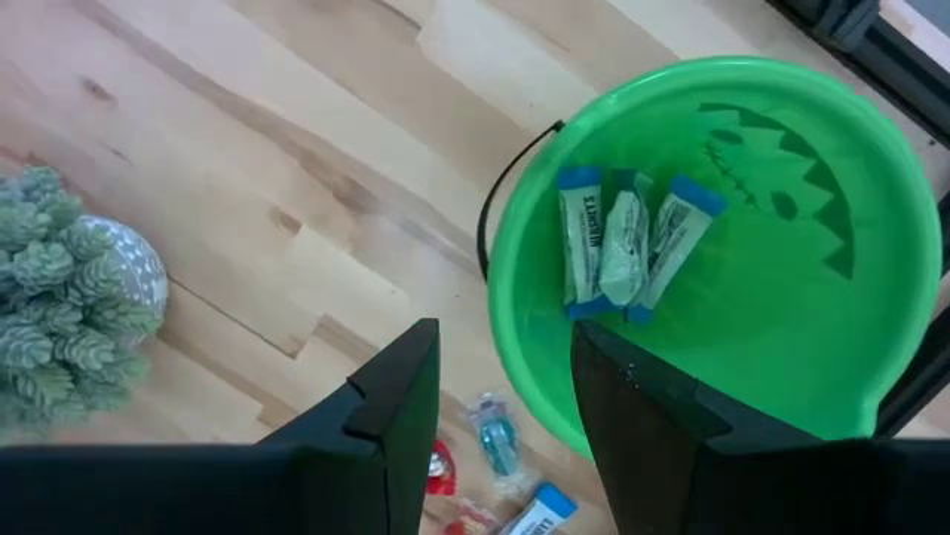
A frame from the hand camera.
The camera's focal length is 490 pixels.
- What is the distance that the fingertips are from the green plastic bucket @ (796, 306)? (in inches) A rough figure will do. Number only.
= 8
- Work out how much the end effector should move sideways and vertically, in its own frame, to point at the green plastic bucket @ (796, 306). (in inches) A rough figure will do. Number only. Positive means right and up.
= 6, -2
